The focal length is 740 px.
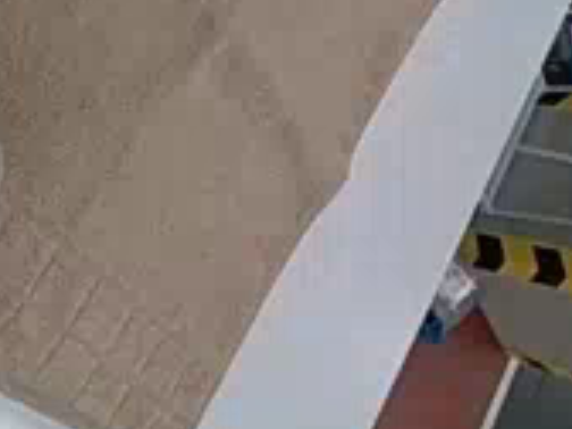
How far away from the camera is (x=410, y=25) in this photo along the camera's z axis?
0.529 metres

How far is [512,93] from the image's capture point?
27.05 inches

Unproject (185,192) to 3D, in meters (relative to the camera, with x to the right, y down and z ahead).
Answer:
(-0.054, -0.012, 0.387)

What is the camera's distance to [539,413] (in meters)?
3.548

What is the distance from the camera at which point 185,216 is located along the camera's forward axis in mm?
390

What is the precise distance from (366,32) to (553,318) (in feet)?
7.436

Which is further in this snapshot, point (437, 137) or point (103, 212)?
point (437, 137)

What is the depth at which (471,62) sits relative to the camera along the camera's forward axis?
61.4 centimetres

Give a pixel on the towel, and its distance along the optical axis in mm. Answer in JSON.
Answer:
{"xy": [158, 137], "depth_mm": 368}

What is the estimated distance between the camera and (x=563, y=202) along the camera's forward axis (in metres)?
2.390

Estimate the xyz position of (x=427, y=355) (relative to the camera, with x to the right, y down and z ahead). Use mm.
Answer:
(451, 455, 2518)

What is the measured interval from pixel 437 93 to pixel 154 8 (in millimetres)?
289

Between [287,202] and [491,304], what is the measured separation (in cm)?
237.9

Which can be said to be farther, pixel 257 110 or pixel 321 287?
pixel 321 287

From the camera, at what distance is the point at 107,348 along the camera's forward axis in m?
0.365

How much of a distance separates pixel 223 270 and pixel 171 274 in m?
0.039

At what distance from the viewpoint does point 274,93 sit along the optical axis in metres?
0.427

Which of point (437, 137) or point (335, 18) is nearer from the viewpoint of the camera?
point (335, 18)
